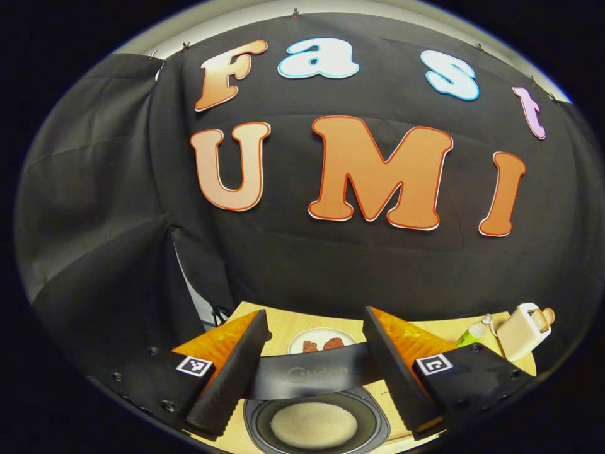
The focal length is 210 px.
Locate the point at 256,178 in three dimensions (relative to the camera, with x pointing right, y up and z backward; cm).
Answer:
(-14.0, 16.6, -57.7)

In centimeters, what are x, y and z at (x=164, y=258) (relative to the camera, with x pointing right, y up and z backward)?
(-61.9, -15.4, -74.2)

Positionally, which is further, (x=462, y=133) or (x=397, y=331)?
(x=462, y=133)

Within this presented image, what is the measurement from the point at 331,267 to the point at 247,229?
0.32 meters

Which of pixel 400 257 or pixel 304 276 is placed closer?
pixel 400 257

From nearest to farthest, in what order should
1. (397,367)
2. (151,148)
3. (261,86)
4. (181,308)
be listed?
1. (397,367)
2. (261,86)
3. (151,148)
4. (181,308)

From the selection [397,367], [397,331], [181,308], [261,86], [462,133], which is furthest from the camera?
[181,308]

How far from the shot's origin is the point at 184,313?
84.1cm

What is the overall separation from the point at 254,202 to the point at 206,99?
0.47m

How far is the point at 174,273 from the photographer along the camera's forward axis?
2.624 feet

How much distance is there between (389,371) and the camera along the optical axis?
0.07 meters

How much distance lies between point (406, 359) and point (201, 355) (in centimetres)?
10.7

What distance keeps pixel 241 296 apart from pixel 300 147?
32.57 inches

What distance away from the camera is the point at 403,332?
3.86 inches

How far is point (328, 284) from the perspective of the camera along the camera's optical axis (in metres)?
0.65

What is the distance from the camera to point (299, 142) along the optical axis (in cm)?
49.6

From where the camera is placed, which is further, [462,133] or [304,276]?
[304,276]

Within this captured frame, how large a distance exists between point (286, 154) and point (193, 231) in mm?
585

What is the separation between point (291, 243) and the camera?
635 mm

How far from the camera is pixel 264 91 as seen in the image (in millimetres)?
460

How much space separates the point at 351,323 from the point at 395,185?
52.1 centimetres

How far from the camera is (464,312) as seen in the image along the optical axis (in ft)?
1.75

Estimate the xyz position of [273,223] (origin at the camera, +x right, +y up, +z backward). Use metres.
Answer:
(-0.090, 0.012, -0.627)
